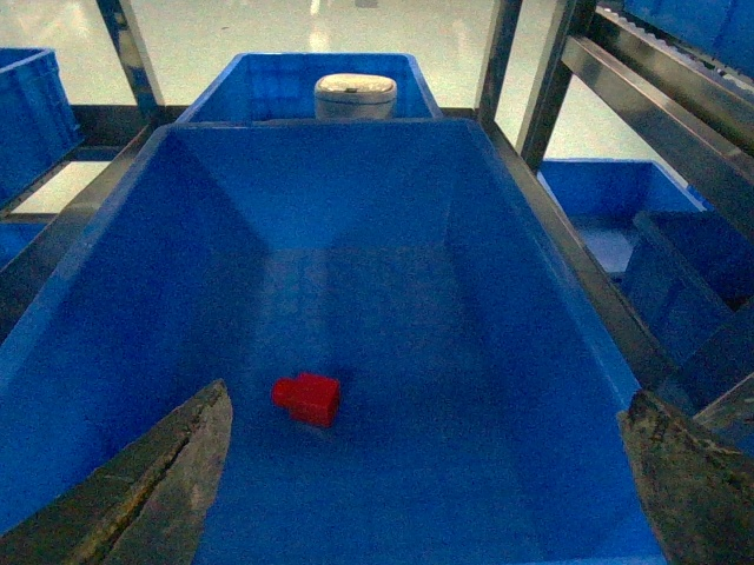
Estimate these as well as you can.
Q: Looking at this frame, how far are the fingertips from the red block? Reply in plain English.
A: Distance from the claw tips to the red block is estimated at 32.5 centimetres.
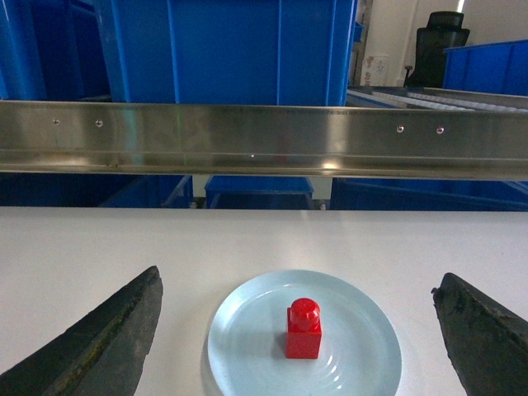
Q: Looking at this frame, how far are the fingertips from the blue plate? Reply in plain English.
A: Distance from the claw tips to the blue plate is estimated at 25.2 centimetres.
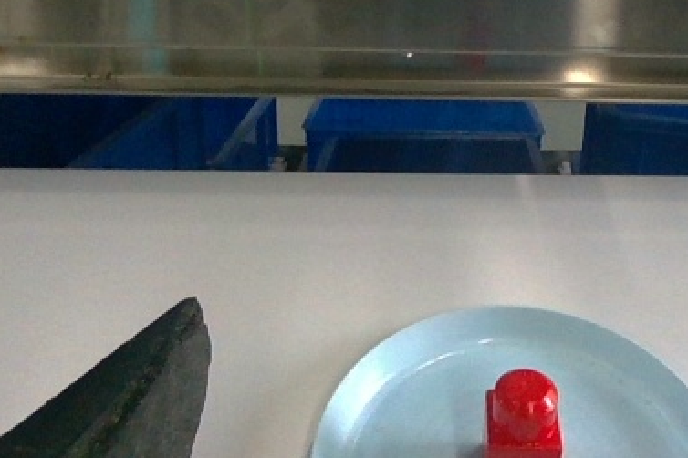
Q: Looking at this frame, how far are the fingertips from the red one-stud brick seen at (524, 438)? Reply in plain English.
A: Distance from the claw tips to the red one-stud brick seen at (524, 438) is estimated at 20.8 centimetres.
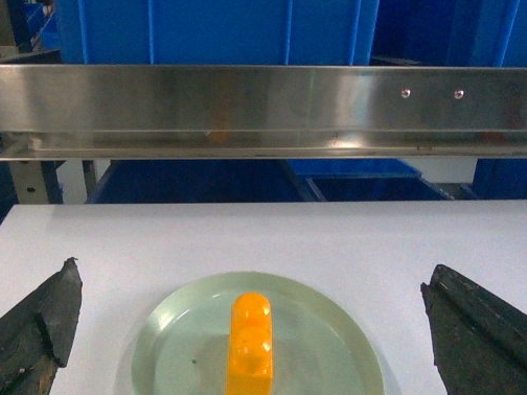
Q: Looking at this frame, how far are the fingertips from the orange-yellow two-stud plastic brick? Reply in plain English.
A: Distance from the claw tips to the orange-yellow two-stud plastic brick is estimated at 19.6 centimetres.
